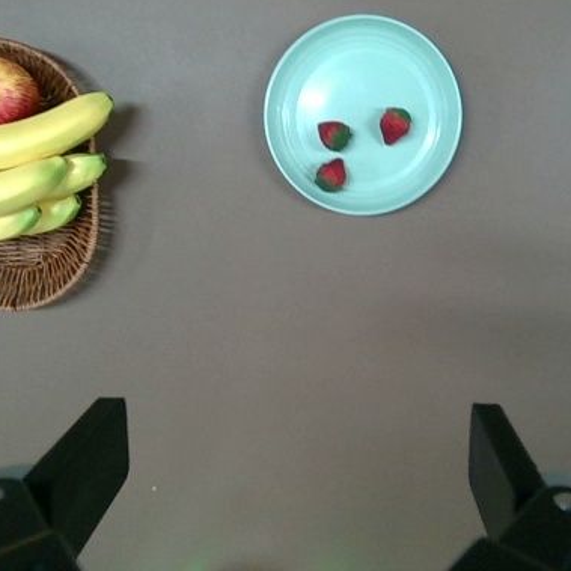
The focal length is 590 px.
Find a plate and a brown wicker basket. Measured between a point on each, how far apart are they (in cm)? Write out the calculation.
Plate: at (362, 61), depth ≈ 59.4 cm
Brown wicker basket: at (15, 279), depth ≈ 62.3 cm
Gap in the image plane ≈ 43.4 cm
Depth gap = 62.3 − 59.4 = 2.9 cm
Total distance = √(gap in the image plane² + depth gap²) = √(43.4² + 2.9²) = 43.5 cm
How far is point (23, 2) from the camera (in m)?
0.599
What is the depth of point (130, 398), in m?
0.656
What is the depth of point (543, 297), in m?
0.632
